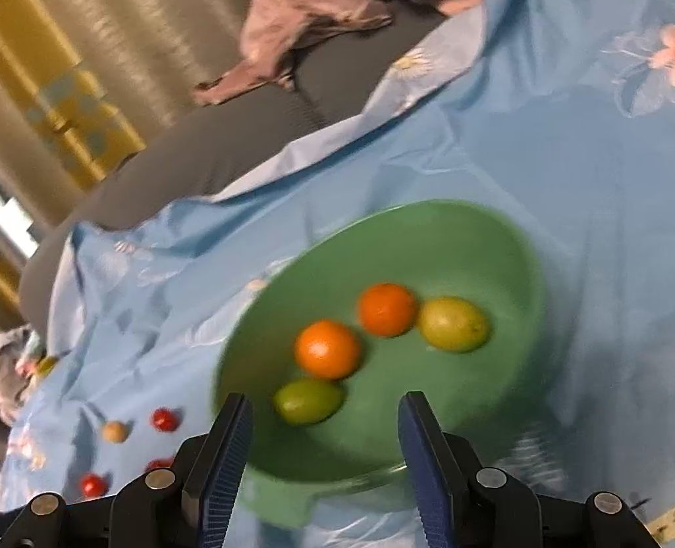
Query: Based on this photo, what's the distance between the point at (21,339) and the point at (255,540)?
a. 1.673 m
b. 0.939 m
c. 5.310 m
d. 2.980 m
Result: b
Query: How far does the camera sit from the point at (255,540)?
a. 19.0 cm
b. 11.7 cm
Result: a
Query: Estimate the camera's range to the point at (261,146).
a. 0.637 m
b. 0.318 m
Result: a
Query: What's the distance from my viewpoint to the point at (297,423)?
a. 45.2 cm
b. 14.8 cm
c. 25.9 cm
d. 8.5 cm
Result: c
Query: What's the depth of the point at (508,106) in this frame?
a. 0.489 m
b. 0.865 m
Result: a
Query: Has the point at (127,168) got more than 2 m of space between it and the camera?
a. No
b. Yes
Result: a
